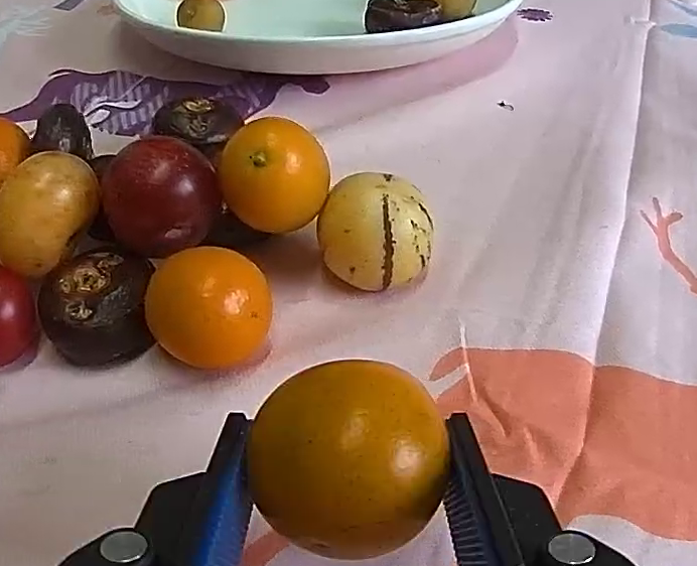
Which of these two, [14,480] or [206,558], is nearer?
[206,558]

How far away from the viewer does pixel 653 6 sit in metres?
0.410

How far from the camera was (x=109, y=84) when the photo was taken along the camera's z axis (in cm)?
31.3

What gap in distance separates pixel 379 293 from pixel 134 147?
0.092 meters

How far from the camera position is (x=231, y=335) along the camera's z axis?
0.555ft

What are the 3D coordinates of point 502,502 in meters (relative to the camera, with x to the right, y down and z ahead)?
(0.023, 0.033, 0.087)

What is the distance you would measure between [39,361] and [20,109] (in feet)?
0.621

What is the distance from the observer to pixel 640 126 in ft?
0.912

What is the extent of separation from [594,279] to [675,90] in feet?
0.585

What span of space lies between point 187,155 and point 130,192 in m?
0.021

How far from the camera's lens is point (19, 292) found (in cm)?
17.5

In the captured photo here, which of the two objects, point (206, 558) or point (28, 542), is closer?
point (206, 558)

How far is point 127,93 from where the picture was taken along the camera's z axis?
0.307 meters

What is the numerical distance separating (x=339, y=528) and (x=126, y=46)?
0.336m

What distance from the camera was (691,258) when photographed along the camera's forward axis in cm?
21.4

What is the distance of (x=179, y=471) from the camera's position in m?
0.155

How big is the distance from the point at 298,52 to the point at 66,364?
6.67 inches

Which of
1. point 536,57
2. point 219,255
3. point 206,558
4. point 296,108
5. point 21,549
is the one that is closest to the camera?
point 206,558

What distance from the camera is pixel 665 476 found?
0.149 m

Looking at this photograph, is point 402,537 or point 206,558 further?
point 402,537

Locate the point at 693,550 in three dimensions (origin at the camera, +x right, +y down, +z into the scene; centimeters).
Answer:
(9.0, 7.0, 13.3)

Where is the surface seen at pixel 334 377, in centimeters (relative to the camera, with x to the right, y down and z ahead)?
(-0.2, 1.7, 11.0)

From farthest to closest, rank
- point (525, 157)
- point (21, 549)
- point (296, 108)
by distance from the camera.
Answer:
point (296, 108), point (525, 157), point (21, 549)
